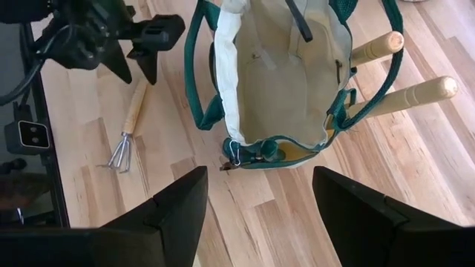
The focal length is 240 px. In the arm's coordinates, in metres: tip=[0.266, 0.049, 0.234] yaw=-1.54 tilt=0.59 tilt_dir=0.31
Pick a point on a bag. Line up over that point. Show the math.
Bag: pixel (283, 73)
Where the gripper would land: (281, 181)
Gap right in the image ≈ 0.008 m
Gap up in the image ≈ 0.167 m
Image right, in the arm's axes = (cos(yaw), sin(yaw)) = (cos(-1.54), sin(-1.54)) = (0.031, -1.000)
Image up, in the arm's axes = (-sin(yaw), cos(yaw)) = (1.000, 0.031)
Move = gap right × image right + gap up × image up = 0.008 × (0.031, -1.000) + 0.167 × (1.000, 0.031) = (0.167, -0.003) m
New position = tip + move = (0.266, 0.049) + (0.167, -0.003) = (0.433, 0.046) m
Length of the move = √(0.167² + (-0.003)²) = 0.167 m
Lined up to begin with (within 0.02 m)? 0.167 ≥ 0.02, so no
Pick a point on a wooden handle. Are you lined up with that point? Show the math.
Wooden handle: pixel (387, 44)
Where the gripper would land: (281, 181)
Gap right in the image ≈ 0.092 m
Gap up in the image ≈ 0.104 m
Image right, in the arm's axes = (cos(yaw), sin(yaw)) = (cos(-1.54), sin(-1.54)) = (0.031, -1.000)
Image up, in the arm's axes = (-sin(yaw), cos(yaw)) = (1.000, 0.031)
Move = gap right × image right + gap up × image up = 0.092 × (0.031, -1.000) + 0.104 × (1.000, 0.031) = (0.107, -0.089) m
New position = tip + move = (0.266, 0.049) + (0.107, -0.089) = (0.373, -0.040) m
Length of the move = √(0.107² + (-0.089)²) = 0.139 m
Lined up (within 0.02 m)? 0.139 ≥ 0.02, so no
